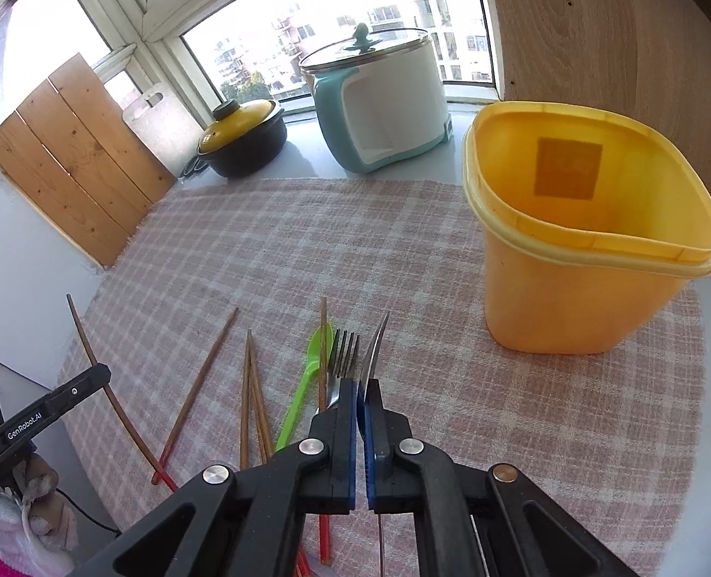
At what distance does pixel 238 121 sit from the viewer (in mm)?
414

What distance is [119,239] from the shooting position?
51.9 cm

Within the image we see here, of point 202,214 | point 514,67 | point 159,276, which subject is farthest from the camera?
point 202,214

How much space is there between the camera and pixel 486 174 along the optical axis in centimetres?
16.0

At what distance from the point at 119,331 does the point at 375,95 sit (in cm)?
49.0

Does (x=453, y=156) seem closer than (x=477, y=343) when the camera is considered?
No

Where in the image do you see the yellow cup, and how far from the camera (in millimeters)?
(584, 239), 84 millimeters

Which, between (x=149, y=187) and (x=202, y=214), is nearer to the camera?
(x=202, y=214)

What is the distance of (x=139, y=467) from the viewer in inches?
9.39

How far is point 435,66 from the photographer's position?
0.29 meters

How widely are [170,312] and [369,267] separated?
0.886 ft

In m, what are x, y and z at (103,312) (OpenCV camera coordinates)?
(-0.471, 0.037, 0.426)

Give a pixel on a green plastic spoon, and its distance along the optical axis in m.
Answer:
(312,367), 0.241 m

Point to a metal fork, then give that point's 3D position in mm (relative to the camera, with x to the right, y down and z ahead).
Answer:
[343,363], at (-9, 60, 239)

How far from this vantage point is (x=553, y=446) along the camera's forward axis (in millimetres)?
156

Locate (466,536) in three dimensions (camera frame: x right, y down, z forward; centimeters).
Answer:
(2.3, 4.9, 4.3)

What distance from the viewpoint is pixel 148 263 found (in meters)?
0.44

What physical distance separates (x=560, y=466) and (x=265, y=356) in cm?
26.2

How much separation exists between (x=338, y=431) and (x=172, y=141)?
2.482ft

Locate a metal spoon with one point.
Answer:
[374,353]

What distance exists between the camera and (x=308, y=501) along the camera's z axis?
0.06 m
